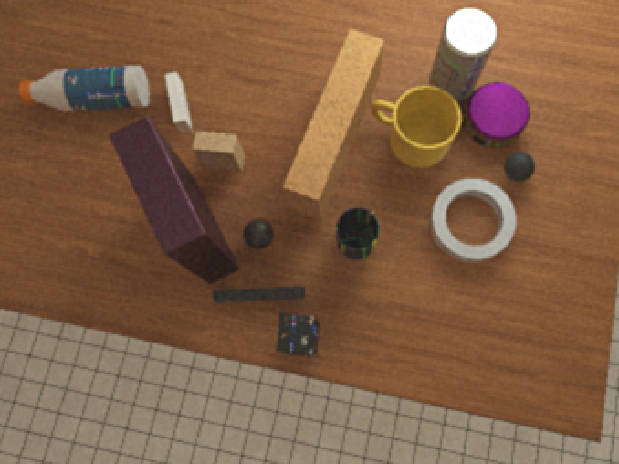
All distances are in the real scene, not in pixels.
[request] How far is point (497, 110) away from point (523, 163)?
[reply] About 8.2cm.
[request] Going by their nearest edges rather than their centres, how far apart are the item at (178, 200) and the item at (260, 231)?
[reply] About 2.3cm.
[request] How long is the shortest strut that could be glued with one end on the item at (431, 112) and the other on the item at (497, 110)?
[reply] About 2.2cm.
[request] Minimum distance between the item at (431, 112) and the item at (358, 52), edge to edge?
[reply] About 1.0cm.
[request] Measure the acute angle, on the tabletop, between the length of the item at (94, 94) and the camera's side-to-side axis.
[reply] About 3°.
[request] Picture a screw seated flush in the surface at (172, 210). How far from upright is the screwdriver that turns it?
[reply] About 0°.
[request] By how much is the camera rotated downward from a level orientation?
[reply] About 75°.
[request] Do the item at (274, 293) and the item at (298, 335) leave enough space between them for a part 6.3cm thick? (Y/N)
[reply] N.
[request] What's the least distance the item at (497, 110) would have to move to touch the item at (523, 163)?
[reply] About 1.8cm.
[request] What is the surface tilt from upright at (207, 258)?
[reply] About 0°.
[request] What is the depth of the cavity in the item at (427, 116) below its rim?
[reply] About 6.5cm.
